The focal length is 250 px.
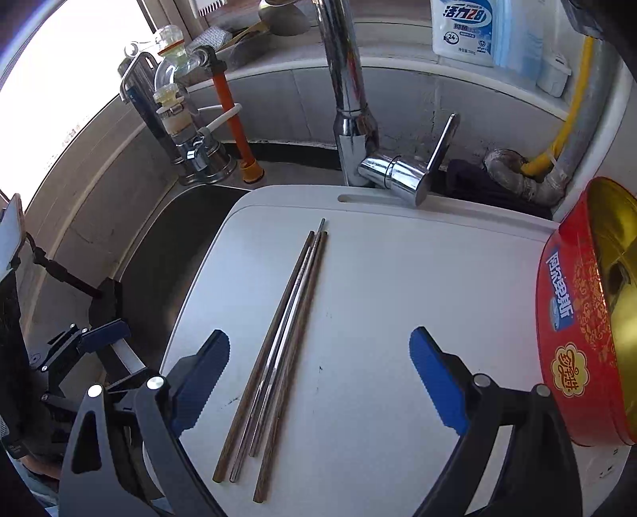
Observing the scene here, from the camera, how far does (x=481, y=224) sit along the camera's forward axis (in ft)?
0.664

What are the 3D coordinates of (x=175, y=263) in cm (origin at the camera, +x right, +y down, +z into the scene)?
(-22.0, -0.1, 31.9)

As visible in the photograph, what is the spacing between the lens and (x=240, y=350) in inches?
7.48

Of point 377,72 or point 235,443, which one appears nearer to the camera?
point 235,443

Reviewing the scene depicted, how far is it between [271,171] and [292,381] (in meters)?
0.309

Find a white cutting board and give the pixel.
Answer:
(398, 286)

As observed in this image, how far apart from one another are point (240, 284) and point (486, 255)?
0.234m

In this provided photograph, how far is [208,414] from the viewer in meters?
0.165

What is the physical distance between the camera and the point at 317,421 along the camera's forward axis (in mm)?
152

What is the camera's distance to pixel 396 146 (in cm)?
32.3

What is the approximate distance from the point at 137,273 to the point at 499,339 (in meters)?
0.493

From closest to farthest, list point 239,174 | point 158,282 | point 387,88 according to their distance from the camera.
point 387,88 < point 158,282 < point 239,174

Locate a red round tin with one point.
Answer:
(577, 318)

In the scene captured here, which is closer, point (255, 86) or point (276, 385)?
point (276, 385)

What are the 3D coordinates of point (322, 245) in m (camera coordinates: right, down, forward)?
(0.001, -0.017, 0.225)

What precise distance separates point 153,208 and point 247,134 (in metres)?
0.253

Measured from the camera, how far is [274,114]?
0.359 meters

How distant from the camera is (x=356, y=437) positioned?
0.463 feet

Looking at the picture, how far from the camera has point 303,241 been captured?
233 millimetres

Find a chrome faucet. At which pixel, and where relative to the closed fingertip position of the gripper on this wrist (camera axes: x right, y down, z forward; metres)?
(350, 119), offset (0.026, -0.170, 0.066)
